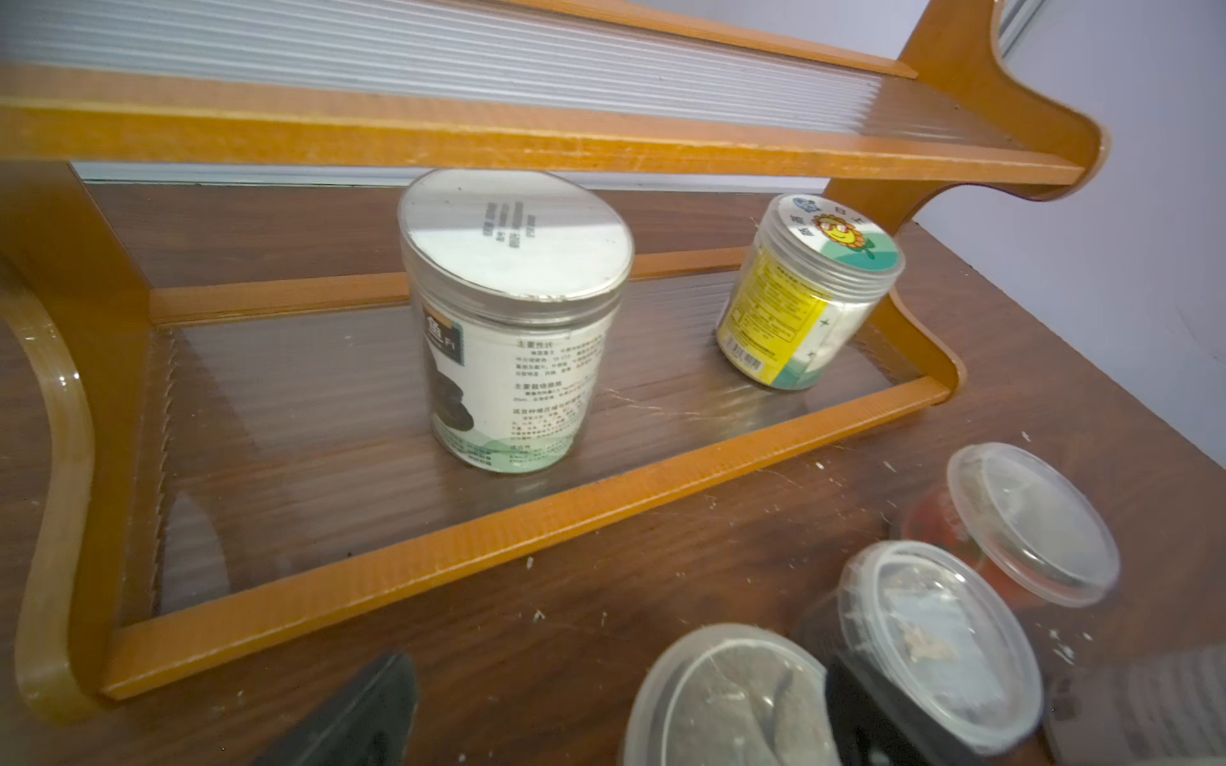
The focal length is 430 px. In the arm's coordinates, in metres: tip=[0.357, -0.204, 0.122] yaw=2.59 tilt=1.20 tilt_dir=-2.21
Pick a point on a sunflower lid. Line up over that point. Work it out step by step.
Sunflower lid: pixel (824, 225)
Spot straight below the gripper: (555, 726)
Gap right in the picture: about 0.126 m
Gap up in the picture: about 0.219 m
Picture right, in the arm's axes = (cos(yaw), sin(yaw)) = (cos(2.59), sin(2.59)) = (-0.852, 0.524)
Picture up, in the arm's axes = (-sin(yaw), cos(yaw)) = (-0.524, -0.852)
Move = gap right * picture right + gap up * picture up = 0.126 * (-0.852, 0.524) + 0.219 * (-0.524, -0.852) = (-0.222, -0.121) m
New position = tip + move = (0.357, -0.204) + (-0.222, -0.121) = (0.135, -0.325) m
Length of the move = sqrt((-0.222)^2 + (-0.121)^2) = 0.253 m
Lined up to begin with (within 0.02 m)? 0.253 >= 0.02, so no
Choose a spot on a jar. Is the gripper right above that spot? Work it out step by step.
Jar: pixel (517, 248)
Spot straight below the gripper: (555, 726)
Gap right in the picture: about -0.038 m
Gap up in the picture: about 0.117 m
Picture right, in the arm's axes = (cos(yaw), sin(yaw)) = (cos(2.59), sin(2.59)) = (-0.852, 0.524)
Picture up, in the arm's axes = (-sin(yaw), cos(yaw)) = (-0.524, -0.852)
Move = gap right * picture right + gap up * picture up = -0.038 * (-0.852, 0.524) + 0.117 * (-0.524, -0.852) = (-0.029, -0.120) m
New position = tip + move = (0.357, -0.204) + (-0.029, -0.120) = (0.328, -0.324) m
Length of the move = sqrt((-0.029)^2 + (-0.120)^2) = 0.123 m
Lined up (within 0.02 m)? 0.123 >= 0.02, so no
